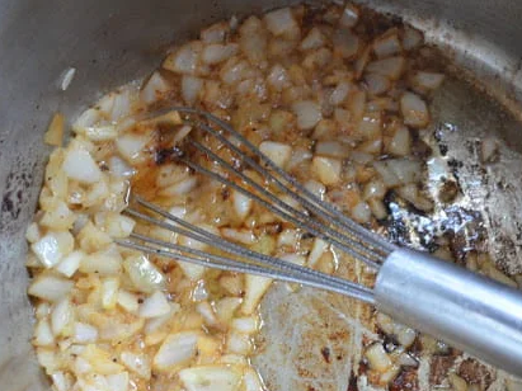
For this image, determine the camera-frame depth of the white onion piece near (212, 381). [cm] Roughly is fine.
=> 43 cm
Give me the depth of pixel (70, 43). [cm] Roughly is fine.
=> 44 cm
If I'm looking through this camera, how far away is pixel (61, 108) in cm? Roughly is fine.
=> 45 cm
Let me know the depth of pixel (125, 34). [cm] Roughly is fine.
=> 46 cm
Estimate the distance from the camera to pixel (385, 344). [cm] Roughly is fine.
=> 45 cm
